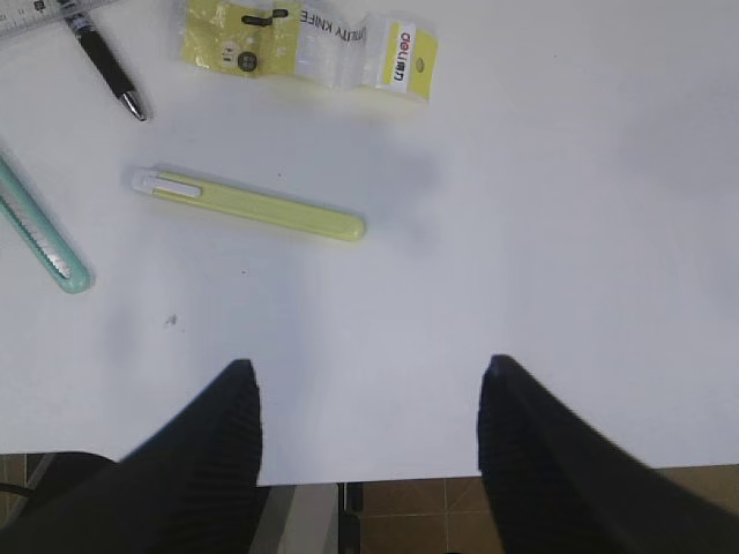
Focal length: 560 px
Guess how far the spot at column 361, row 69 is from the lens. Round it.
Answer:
12 in or so.
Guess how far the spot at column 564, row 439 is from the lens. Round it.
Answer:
3 in or so.
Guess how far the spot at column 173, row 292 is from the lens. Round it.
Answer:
13 in or so.
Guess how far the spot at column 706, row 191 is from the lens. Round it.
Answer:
13 in or so.
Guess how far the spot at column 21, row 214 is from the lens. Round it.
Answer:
12 in or so.
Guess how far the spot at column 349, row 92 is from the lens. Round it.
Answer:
13 in or so.
